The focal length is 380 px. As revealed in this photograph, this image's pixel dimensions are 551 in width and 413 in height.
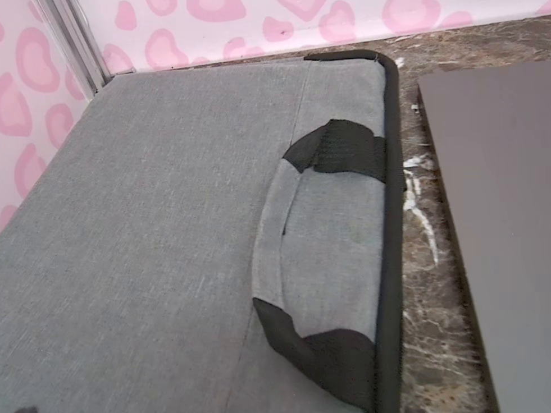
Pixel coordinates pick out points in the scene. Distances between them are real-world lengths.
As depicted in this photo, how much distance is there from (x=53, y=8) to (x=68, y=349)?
41.0 centimetres

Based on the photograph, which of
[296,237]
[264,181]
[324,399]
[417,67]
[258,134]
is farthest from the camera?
[417,67]

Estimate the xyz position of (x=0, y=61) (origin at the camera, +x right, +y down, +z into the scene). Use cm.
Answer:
(-29.9, -14.8, 37.2)

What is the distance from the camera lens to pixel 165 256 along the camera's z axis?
244mm

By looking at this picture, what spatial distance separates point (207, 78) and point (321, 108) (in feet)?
0.410

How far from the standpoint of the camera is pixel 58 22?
44.2cm

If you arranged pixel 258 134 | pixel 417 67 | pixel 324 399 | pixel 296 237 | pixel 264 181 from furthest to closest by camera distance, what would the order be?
pixel 417 67, pixel 258 134, pixel 264 181, pixel 296 237, pixel 324 399

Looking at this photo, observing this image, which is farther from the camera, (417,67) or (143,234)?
(417,67)

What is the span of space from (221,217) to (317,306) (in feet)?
0.291

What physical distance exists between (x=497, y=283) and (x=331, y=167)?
115 mm

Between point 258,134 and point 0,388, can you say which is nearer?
point 0,388

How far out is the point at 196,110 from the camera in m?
0.339

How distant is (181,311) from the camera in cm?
21.6

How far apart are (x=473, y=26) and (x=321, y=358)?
1.243 ft

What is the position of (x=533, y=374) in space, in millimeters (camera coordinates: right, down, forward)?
(120, 75, 199)

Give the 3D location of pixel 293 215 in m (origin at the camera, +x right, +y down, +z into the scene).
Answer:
(0.010, 0.006, 0.255)

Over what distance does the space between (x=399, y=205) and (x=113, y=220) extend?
201 mm

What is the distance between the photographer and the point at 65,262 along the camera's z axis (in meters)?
0.250

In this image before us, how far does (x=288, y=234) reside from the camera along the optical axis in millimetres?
246

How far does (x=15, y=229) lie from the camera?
27.7 cm

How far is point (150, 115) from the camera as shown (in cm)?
34.7

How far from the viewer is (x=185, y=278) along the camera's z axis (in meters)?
0.230

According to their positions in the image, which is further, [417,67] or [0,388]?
[417,67]
